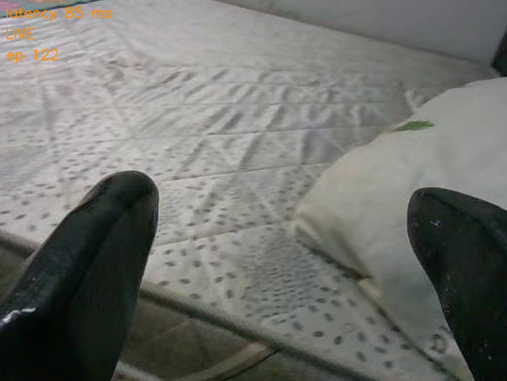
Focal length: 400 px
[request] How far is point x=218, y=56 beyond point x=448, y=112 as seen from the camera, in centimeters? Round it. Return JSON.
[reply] {"value_cm": 47}
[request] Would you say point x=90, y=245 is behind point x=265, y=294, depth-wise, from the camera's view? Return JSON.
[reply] {"value": false}
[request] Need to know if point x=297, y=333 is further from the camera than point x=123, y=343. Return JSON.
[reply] {"value": true}
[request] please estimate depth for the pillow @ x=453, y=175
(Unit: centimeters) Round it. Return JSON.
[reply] {"value_cm": 31}
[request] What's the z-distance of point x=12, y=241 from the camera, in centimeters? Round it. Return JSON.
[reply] {"value_cm": 35}
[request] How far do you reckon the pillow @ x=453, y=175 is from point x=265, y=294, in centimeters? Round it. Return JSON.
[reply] {"value_cm": 18}
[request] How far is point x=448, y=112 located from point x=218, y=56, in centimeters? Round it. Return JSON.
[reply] {"value_cm": 59}
